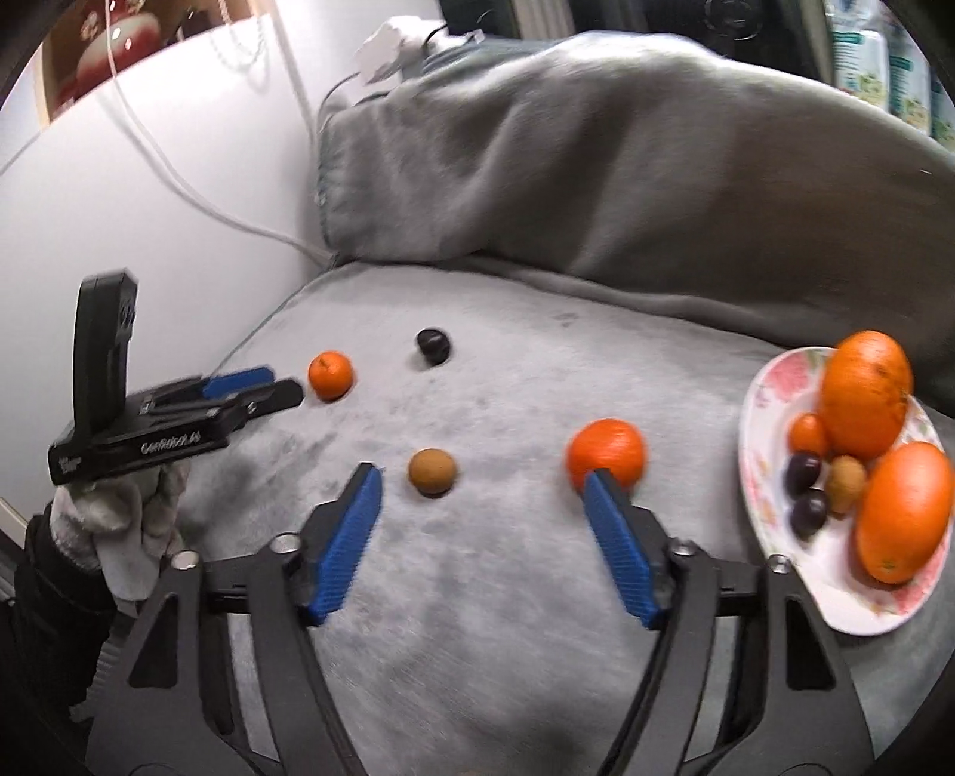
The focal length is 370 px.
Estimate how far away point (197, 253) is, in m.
0.30
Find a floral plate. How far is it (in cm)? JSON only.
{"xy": [770, 382], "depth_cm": 15.9}
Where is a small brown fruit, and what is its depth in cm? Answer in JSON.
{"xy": [432, 471], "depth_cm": 18.7}
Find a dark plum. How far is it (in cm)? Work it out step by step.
Pixel: (433, 345)
Endpoints: (424, 329), (444, 361)
Apparent span = √((444 - 424)² + (361 - 329)²) = 38 px
True span ≈ 2.8 cm
Depth = focal length × true span / apparent span = 370 × 2.8 / 38 = 27.3 cm
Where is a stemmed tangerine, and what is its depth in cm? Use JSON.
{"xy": [330, 375], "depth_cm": 25.9}
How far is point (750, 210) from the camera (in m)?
0.17
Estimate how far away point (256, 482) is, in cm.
22.2
